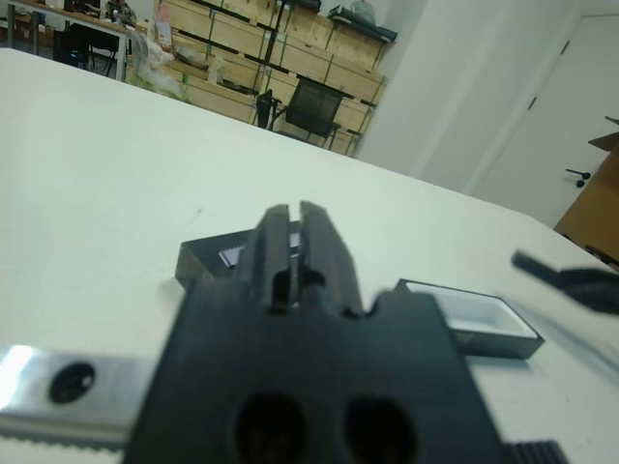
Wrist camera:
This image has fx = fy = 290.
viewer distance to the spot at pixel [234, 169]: 0.4 meters
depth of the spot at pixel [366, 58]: 2.6 meters
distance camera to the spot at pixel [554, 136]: 2.3 meters
